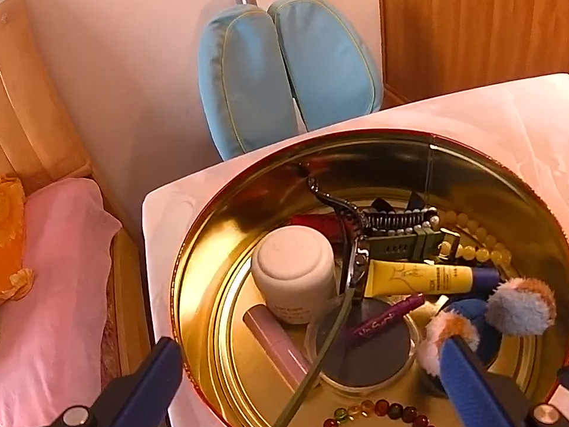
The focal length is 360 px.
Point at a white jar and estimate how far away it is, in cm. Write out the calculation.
Pixel: (292, 269)
Edge pixels: (275, 230), (318, 316)
Size in pixels = √((318 − 275)² + (316 − 230)²) = 96 px
Actual size ≈ 6.9 cm
Distance from the camera = focal length × actual size ÷ size in pixels = 360 × 6.9 ÷ 96 = 25.9 cm
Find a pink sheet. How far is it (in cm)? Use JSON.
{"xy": [6, 307], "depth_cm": 61.6}
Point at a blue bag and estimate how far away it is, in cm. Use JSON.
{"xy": [246, 77], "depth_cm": 70.7}
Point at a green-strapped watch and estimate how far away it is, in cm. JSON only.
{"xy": [410, 247], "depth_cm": 26.7}
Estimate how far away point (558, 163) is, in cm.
36.4
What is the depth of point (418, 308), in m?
0.252
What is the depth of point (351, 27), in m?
0.740
